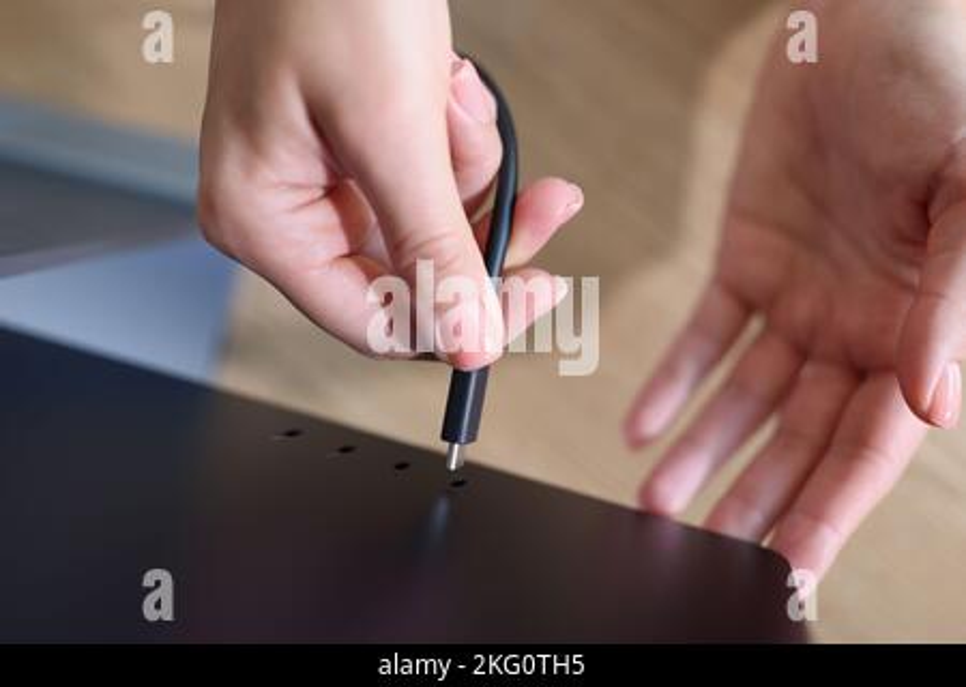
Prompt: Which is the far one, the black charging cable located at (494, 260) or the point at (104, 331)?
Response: the point at (104, 331)

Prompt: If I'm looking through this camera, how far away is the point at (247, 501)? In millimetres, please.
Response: about 444 millimetres

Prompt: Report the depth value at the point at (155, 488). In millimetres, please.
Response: about 447 millimetres

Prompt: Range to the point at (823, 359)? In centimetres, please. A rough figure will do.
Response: about 56 centimetres

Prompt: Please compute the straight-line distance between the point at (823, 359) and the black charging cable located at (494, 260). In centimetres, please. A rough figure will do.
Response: about 15 centimetres

